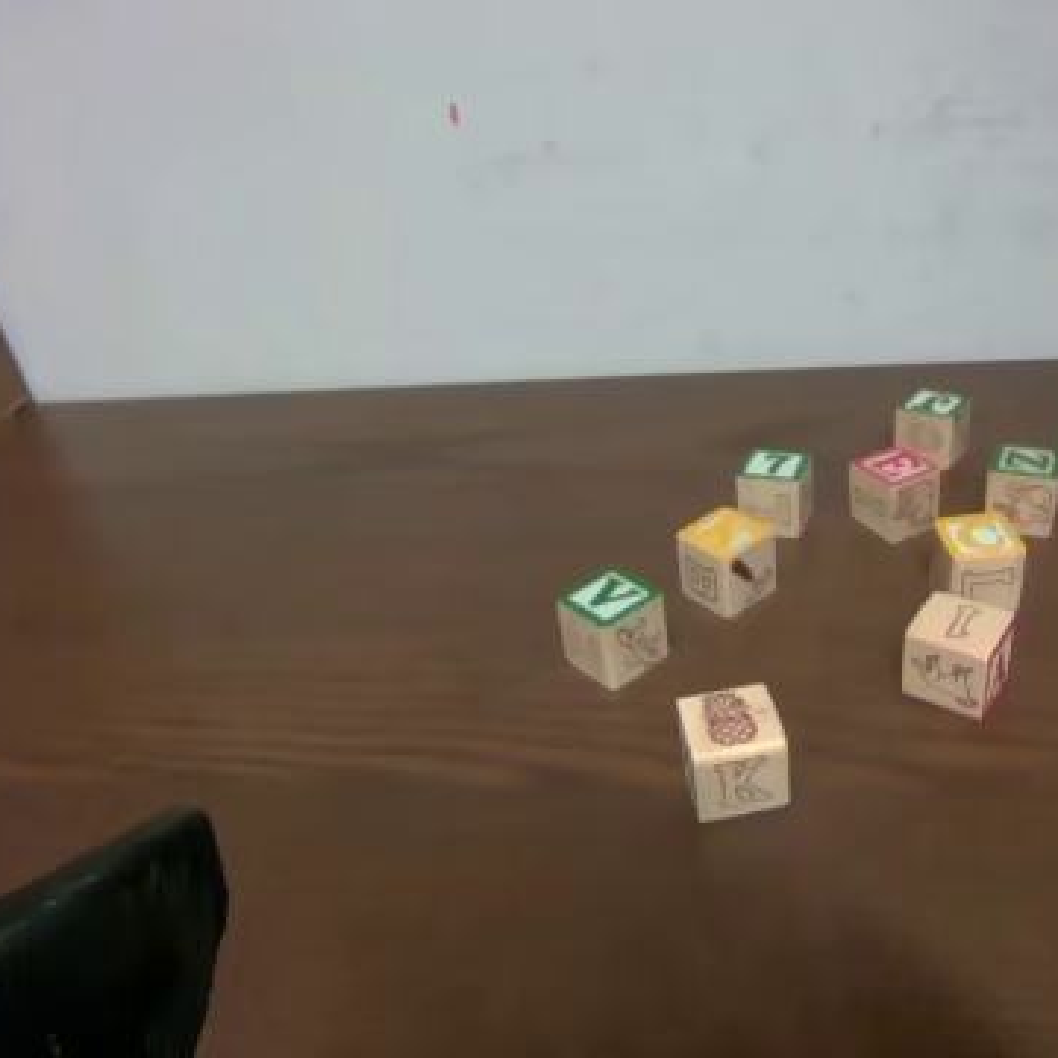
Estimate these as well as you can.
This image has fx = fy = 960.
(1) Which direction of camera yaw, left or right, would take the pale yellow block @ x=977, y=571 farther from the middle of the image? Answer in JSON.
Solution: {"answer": "left"}
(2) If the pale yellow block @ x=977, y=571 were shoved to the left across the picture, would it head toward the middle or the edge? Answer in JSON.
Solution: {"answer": "the middle"}
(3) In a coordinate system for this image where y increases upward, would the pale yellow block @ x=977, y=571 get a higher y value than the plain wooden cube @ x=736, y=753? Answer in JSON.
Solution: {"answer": "yes"}
